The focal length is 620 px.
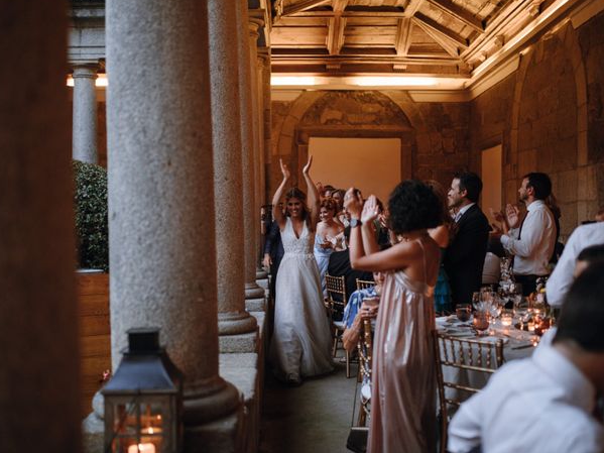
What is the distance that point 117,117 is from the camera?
2.13 meters

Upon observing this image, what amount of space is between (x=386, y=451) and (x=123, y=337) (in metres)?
1.41

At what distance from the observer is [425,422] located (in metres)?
2.95

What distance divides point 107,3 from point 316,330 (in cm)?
421

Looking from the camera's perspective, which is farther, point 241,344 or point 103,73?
point 103,73

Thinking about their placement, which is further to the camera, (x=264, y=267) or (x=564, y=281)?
(x=264, y=267)

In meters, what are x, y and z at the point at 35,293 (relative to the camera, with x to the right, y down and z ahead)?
(-0.41, 0.10, 0.97)

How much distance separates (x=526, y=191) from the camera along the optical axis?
18.1 ft

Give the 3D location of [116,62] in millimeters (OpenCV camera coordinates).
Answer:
(-635, -562, 2135)

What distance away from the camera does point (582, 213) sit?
9298 mm

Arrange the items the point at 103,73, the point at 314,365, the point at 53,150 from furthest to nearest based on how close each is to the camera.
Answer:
the point at 103,73 > the point at 314,365 > the point at 53,150

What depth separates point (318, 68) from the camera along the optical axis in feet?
47.9

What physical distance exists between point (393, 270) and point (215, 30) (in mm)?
2068

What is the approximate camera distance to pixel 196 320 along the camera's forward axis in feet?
7.21

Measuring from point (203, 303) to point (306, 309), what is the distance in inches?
148

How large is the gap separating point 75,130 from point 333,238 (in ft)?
17.1

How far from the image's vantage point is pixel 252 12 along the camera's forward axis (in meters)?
8.22

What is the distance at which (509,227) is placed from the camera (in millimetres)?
6399

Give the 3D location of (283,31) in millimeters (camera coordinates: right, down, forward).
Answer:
(-400, -4281, 13751)

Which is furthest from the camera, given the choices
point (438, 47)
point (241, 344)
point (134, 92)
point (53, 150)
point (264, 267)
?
point (438, 47)

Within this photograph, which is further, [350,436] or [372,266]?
[350,436]

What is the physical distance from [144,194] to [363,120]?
1348 centimetres

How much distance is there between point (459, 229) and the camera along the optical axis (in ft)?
15.6
